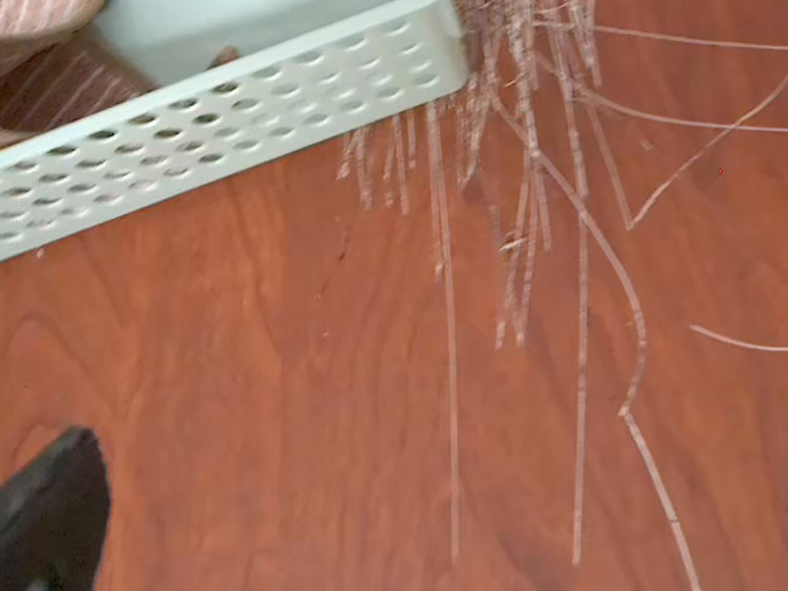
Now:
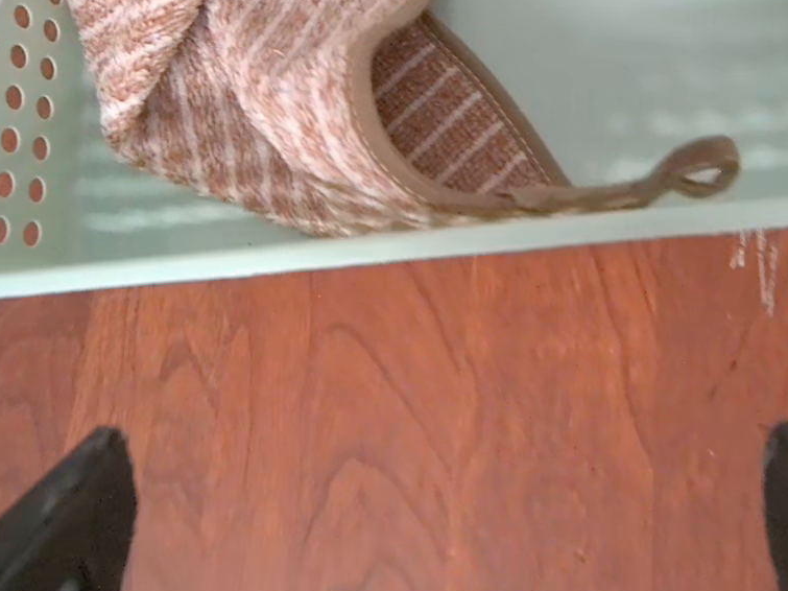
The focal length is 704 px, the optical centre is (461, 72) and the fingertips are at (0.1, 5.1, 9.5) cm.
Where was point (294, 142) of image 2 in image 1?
out of view
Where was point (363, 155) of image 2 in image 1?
out of view
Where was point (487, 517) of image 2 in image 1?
[147, 444]
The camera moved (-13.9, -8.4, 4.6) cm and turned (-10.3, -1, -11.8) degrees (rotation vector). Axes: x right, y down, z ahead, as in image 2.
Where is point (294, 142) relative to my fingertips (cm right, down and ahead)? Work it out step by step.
Match in image 1: out of view, so can't triangulate
Depth by eye ~ 20.5 cm
Right of the camera = (x - centre x) * depth / focal length = (294 - 461) * 20.5 / 704 = -4.9 cm
Down from the camera = (y - centre y) * depth / focal length = (142 - 72) * 20.5 / 704 = 2.0 cm
Offset = (right, down, depth) - fingertips = (-4.9, 2.0, 20.5) - (0.1, 5.1, 9.5) = (-5.0, -3.1, 11.0) cm
Between the fingers? no
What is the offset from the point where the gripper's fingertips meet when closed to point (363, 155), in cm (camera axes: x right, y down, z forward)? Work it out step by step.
Match in image 1: out of view, so can't triangulate
Depth by eye ~ 18.7 cm
Right of the camera = (x - centre x) * depth / focal length = (363 - 461) * 18.7 / 704 = -2.6 cm
Down from the camera = (y - centre y) * depth / focal length = (155 - 72) * 18.7 / 704 = 2.2 cm
Offset = (right, down, depth) - fingertips = (-2.6, 2.2, 18.7) - (0.1, 5.1, 9.5) = (-2.7, -2.9, 9.2) cm
Between the fingers? no
